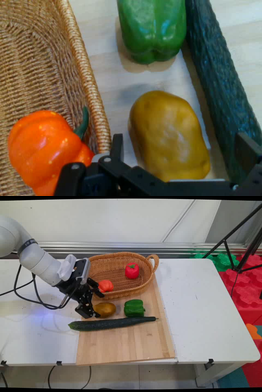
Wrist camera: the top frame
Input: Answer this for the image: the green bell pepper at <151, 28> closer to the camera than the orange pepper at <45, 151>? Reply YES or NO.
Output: NO.
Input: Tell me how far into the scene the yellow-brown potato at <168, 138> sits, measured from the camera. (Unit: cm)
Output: 20.1 cm.
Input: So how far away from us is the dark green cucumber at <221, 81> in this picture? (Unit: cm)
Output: 22.6 cm.
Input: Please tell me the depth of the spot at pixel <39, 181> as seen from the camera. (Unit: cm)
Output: 17.9 cm.
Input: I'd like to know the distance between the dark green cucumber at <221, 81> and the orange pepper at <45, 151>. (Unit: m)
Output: 0.161 m.
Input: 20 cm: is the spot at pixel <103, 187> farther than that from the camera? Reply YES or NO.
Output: NO.
